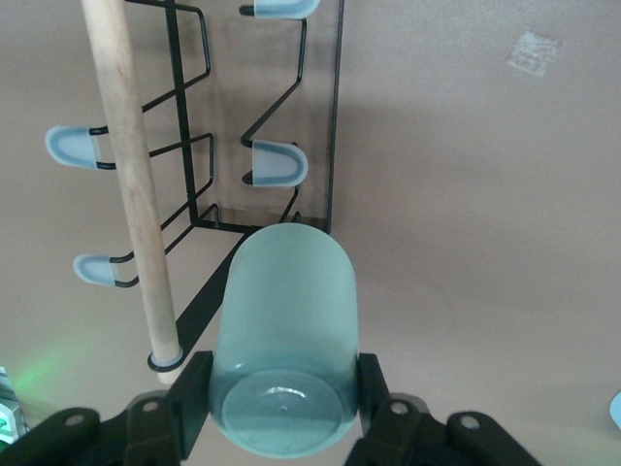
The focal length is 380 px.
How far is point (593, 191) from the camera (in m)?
0.285
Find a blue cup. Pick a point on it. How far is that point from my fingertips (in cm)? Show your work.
Where the fingertips would meet: at (288, 371), depth ≈ 16.4 cm
Blue cup: at (283, 387), depth ≈ 12.7 cm
Forward = object depth - fingertip depth = 12.7 - 16.4 = -3.7 cm
Right of the fingertips ≈ 0.1 cm
Down from the fingertips ≈ -0.8 cm
Total distance = sqrt(forward^2 + right^2 + down^2) = sqrt((-3.7)^2 + 0.1^2 + (-0.8)^2) = 3.8 cm
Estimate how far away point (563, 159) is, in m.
0.279
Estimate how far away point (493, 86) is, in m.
0.266
